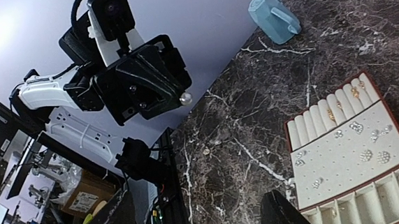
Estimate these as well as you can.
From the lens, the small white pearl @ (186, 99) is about 7 in away.
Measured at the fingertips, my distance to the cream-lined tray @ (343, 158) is 9 in.
